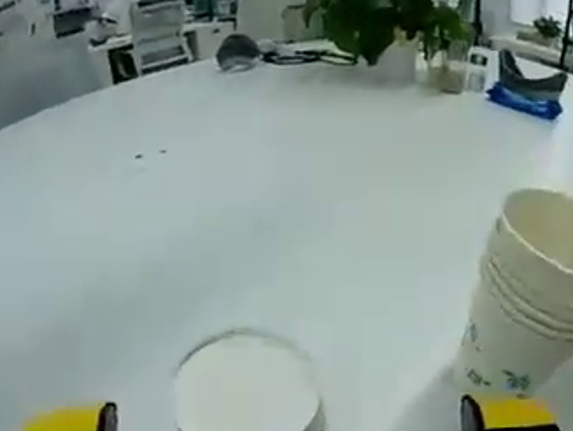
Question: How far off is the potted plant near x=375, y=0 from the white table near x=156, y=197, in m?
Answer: Around 0.56 m, point to point.

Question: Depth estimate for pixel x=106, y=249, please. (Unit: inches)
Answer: Estimated at 12 in.

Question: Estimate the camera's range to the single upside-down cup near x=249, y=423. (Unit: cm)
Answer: Close to 10 cm.

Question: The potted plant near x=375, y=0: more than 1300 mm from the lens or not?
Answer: No.

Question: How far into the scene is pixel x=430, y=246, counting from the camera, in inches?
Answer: Its depth is about 12 in.

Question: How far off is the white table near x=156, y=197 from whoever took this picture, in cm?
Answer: 39 cm, roughly.

